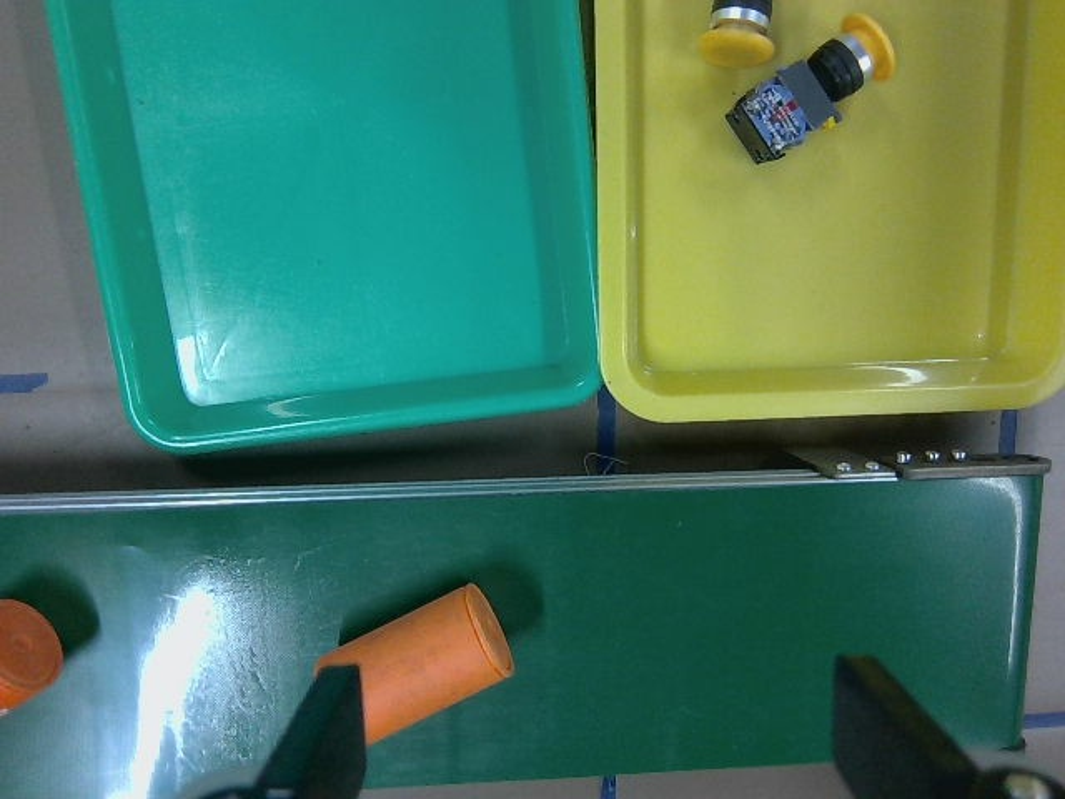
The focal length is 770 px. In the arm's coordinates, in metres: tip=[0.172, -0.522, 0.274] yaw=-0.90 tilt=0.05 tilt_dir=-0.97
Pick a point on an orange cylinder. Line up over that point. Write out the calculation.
Orange cylinder: pixel (441, 653)
Where the gripper would land: (539, 478)
Error right in the image ≈ -0.047 m
Error up in the image ≈ -0.074 m
Image right, in the arm's axes = (cos(yaw), sin(yaw)) = (cos(-0.90), sin(-0.90)) = (0.622, -0.783)
Image up, in the arm's axes = (-sin(yaw), cos(yaw)) = (0.783, 0.622)
Move = error right × image right + error up × image up = -0.047 × (0.622, -0.783) + (-0.074) × (0.783, 0.622) = (-0.087, -0.009) m
New position = tip + move = (0.172, -0.522) + (-0.087, -0.009) = (0.085, -0.531) m
Length of the move = √((-0.087)² + (-0.009)²) = 0.087 m
Lined up to begin with (within 0.02 m)? 0.087 ≥ 0.02, so no
